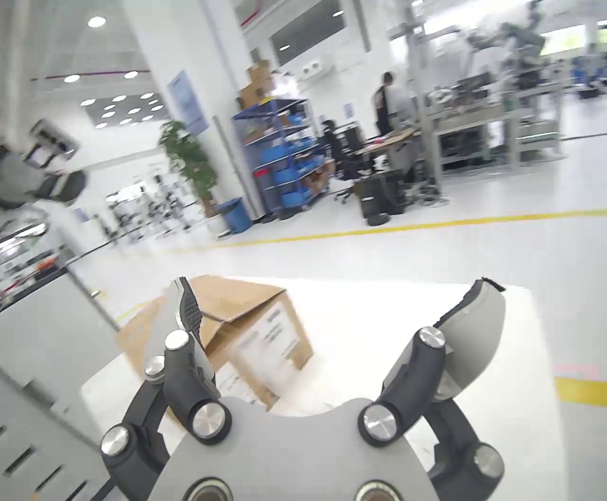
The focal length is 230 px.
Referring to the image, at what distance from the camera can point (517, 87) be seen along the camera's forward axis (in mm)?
2246

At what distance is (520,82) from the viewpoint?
7.186 feet

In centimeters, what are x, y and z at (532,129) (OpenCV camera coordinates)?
(272.4, -143.6, 237.0)

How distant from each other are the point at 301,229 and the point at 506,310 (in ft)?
8.31

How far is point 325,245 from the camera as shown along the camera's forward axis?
7.450 feet

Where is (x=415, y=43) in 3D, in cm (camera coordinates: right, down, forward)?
(124.7, -219.3, 218.8)

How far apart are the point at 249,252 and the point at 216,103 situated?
2081 mm

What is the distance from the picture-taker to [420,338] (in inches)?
2.90

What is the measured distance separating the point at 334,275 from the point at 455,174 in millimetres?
2319

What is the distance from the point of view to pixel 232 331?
0.33 m

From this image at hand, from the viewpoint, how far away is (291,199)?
356.6 centimetres

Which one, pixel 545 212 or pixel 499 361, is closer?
pixel 499 361

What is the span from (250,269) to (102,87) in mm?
5050

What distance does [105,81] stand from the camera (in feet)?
13.45

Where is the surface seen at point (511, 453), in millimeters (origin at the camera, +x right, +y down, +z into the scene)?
(247, 226, 236)

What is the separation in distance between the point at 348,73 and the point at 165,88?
3.70 metres

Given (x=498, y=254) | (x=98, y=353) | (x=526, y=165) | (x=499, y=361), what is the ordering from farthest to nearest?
(x=526, y=165)
(x=498, y=254)
(x=98, y=353)
(x=499, y=361)

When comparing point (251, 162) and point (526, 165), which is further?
point (251, 162)

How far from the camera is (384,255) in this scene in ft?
5.84

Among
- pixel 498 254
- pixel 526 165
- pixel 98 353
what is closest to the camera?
pixel 98 353

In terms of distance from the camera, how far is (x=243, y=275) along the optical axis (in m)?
2.32

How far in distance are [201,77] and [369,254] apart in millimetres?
3036
